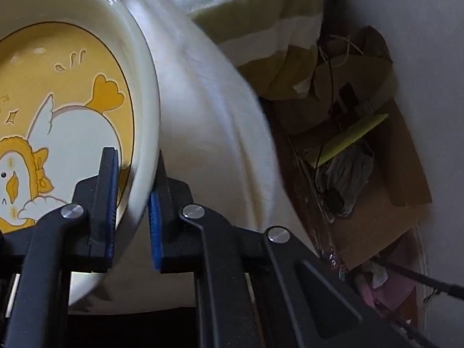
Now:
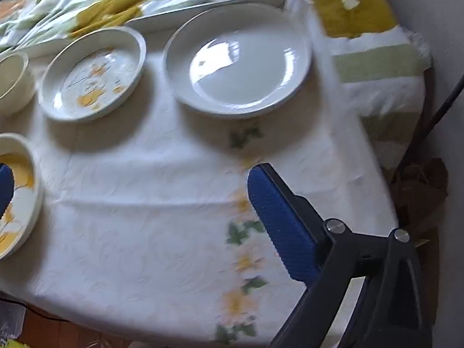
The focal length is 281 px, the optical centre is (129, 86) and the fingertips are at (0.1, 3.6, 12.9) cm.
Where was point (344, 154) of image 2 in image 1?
[155, 20]
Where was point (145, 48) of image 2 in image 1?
out of view
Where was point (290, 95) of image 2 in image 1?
out of view
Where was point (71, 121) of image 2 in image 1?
out of view
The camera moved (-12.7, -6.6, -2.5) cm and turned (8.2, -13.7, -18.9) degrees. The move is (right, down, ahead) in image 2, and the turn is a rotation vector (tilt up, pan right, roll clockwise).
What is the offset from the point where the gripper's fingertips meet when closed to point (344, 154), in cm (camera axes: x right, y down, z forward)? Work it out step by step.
Same point in image 1: (155, 20)
Lens distortion: too large to triangulate
Depth by eye ~ 19.1 cm
Right of the camera ~ 19.3 cm
Down from the camera ~ 6.1 cm
Offset = (right, down, depth) - fingertips = (19.3, 6.1, 19.1) - (0.1, 3.6, 12.9) = (19.2, 2.5, 6.2) cm
Would closing now pinch that exact spot? no
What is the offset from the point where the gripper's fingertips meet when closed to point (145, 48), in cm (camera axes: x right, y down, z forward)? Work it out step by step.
Same point in image 1: out of view, so can't triangulate
Depth by eye ~ 38.2 cm
Right of the camera = (x - centre x) * depth / focal length = (145 - 129) * 38.2 / 281 = 2.2 cm
Down from the camera = (y - centre y) * depth / focal length = (48 - 86) * 38.2 / 281 = -5.2 cm
Offset = (right, down, depth) - fingertips = (2.2, -5.2, 38.2) - (0.1, 3.6, 12.9) = (2.1, -8.8, 25.3) cm
Would closing now pinch that exact spot? no
